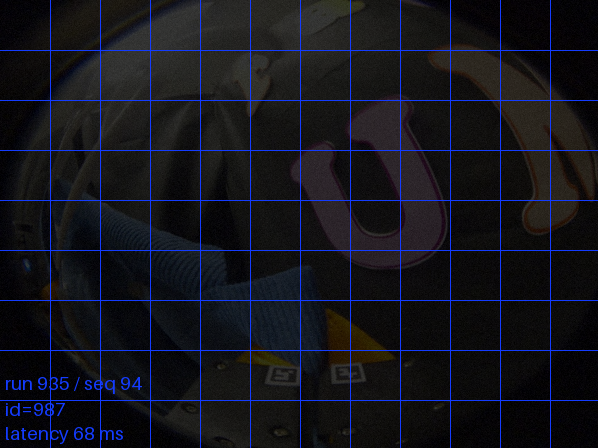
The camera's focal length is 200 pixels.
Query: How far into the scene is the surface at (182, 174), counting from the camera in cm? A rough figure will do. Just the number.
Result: 58
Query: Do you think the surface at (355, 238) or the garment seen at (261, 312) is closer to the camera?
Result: garment seen at (261, 312)
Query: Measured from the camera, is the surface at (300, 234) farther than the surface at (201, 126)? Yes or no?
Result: no
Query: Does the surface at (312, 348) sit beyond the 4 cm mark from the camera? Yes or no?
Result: yes
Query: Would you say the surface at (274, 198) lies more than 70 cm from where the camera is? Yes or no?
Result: no
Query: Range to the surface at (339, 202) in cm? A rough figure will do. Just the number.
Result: 34
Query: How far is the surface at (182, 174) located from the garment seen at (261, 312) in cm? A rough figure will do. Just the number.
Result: 66
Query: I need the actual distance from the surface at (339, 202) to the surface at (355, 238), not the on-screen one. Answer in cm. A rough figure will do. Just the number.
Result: 8
